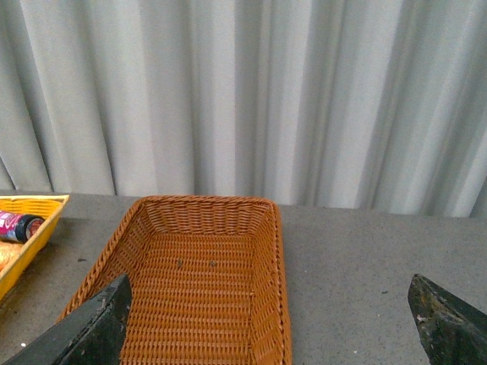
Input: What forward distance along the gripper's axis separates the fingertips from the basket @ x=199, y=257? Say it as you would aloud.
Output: Fourteen inches.
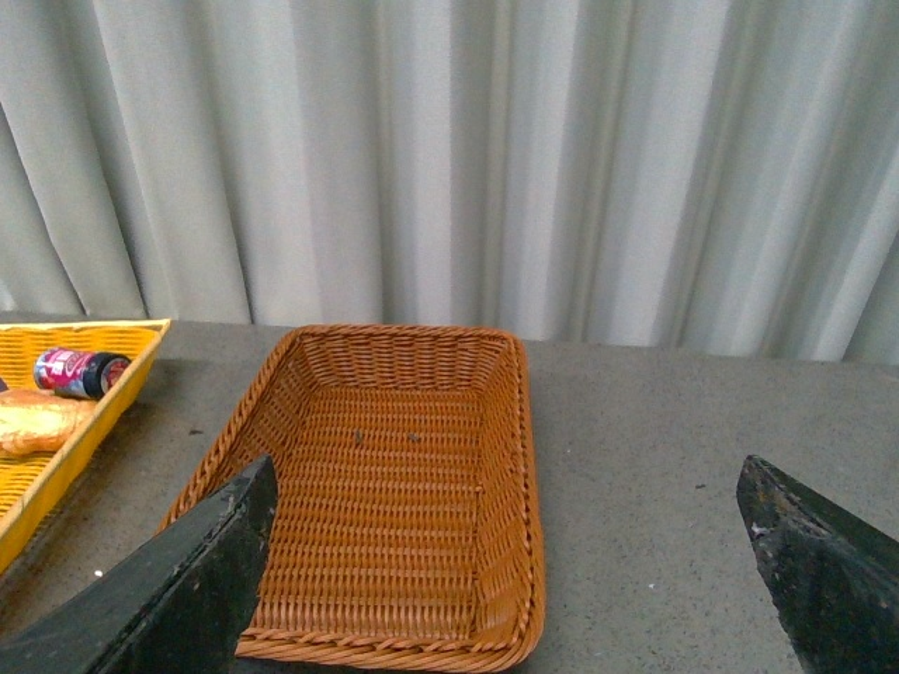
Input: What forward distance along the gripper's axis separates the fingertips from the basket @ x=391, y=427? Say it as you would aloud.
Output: Thirteen inches.
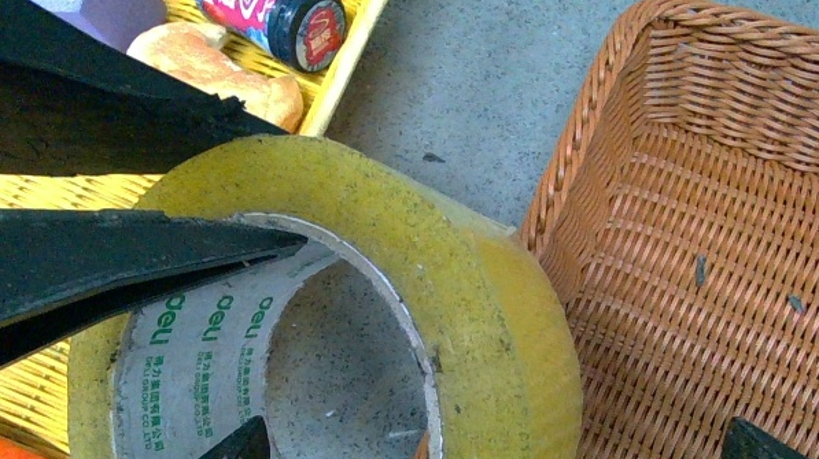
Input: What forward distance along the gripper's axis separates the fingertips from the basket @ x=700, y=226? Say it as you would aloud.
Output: Eight inches.
